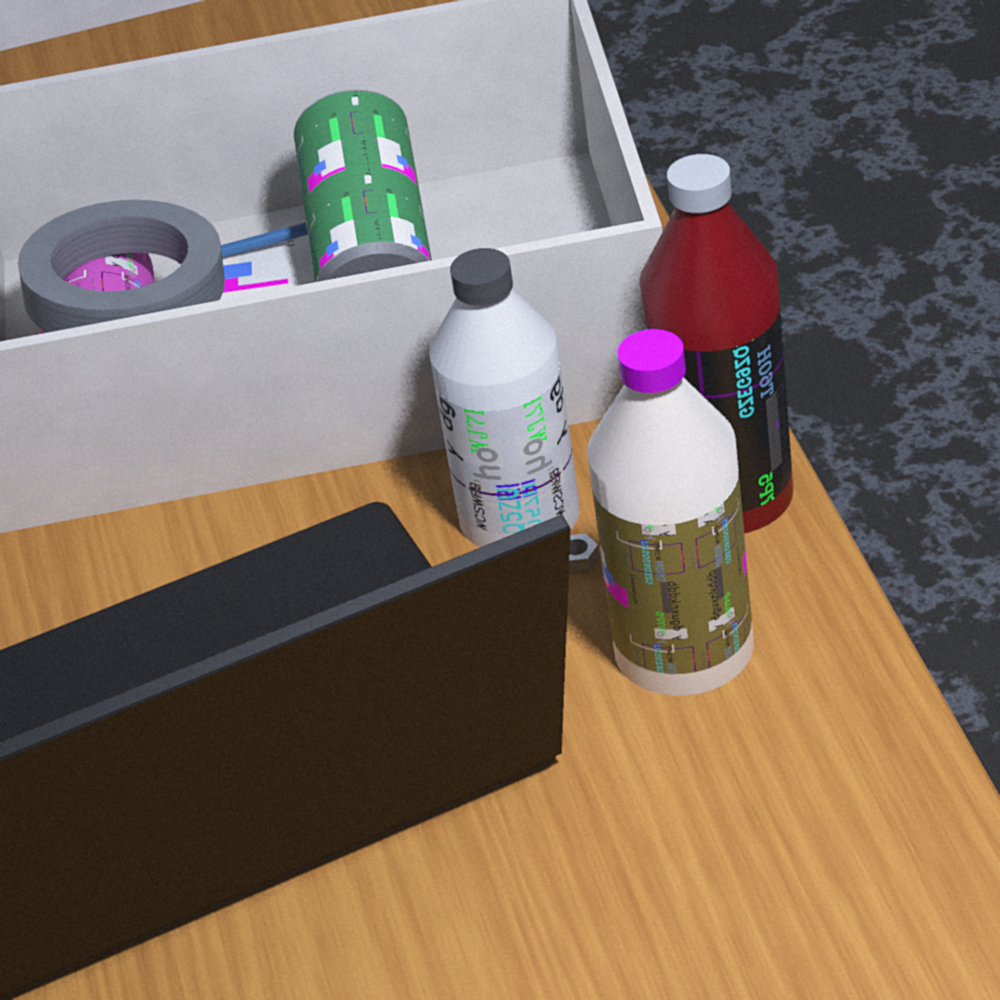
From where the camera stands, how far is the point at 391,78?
168.5 centimetres

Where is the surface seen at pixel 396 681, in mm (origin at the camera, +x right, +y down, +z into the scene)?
(-45, 79, 1222)

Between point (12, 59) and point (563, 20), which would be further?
point (12, 59)

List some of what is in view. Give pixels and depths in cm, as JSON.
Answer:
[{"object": "nut", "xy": [586, 556], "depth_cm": 145.0}, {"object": "bottle", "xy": [725, 326], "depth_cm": 137.5}]

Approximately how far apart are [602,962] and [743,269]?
34.4 centimetres

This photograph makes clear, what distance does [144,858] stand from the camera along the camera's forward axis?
1.243 meters

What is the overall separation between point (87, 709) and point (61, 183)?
0.632 m

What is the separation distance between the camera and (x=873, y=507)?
8.108 ft

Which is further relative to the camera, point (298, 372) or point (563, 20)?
point (563, 20)

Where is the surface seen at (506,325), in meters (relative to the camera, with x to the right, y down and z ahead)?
(0.003, -0.086, 1.396)

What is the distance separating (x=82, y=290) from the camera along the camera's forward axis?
1.531 m

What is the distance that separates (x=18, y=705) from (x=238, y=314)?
232mm

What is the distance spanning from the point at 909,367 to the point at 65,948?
149.0 centimetres

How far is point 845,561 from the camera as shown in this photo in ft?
4.718

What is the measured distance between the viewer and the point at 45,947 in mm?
1265

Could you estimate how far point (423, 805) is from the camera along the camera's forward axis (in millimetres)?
1326

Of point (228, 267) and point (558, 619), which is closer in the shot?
point (558, 619)

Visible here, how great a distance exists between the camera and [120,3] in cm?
192.6
